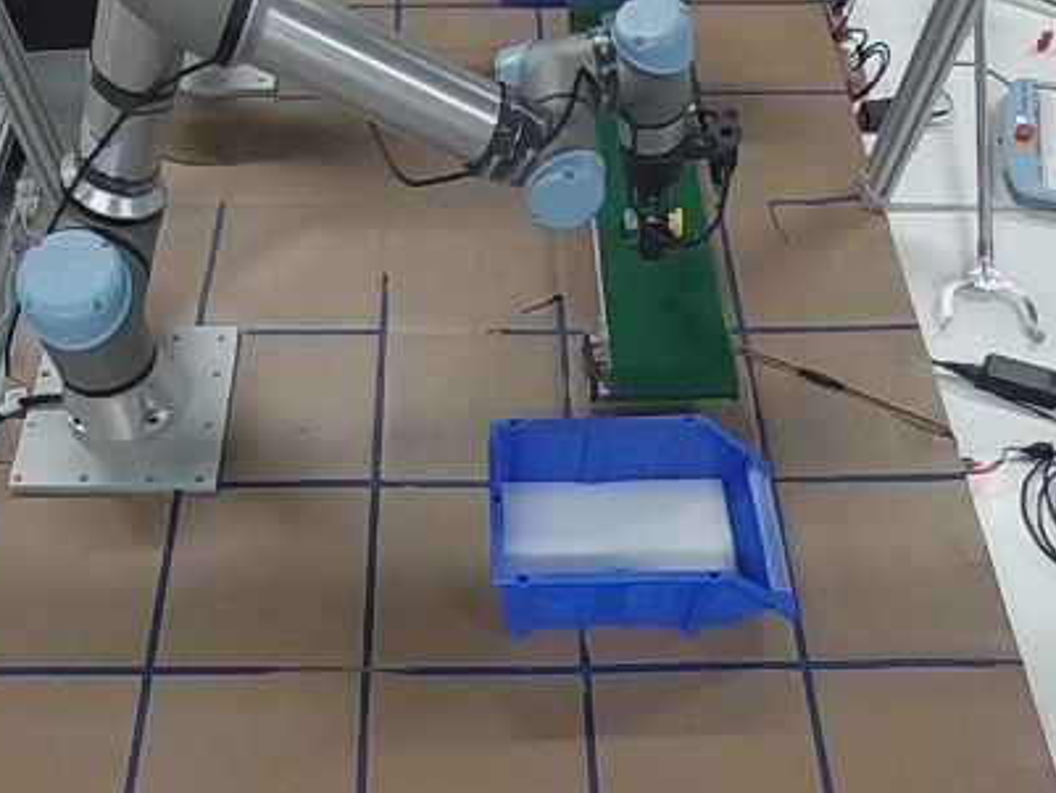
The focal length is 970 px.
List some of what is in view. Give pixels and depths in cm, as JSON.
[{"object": "black power adapter", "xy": [1007, 375], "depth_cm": 132.9}, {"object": "white foam pad right bin", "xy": [567, 525], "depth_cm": 111.6}, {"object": "grey claw stand", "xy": [986, 277], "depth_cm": 141.9}]
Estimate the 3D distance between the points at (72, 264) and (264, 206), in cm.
44.2
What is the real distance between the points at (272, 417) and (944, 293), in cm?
97.7
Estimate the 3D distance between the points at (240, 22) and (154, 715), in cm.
67.4
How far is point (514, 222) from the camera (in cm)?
139.7
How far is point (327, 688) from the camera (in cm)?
105.3
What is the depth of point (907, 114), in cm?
127.2
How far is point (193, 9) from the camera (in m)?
0.748
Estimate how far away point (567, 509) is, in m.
1.124
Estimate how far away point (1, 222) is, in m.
2.494
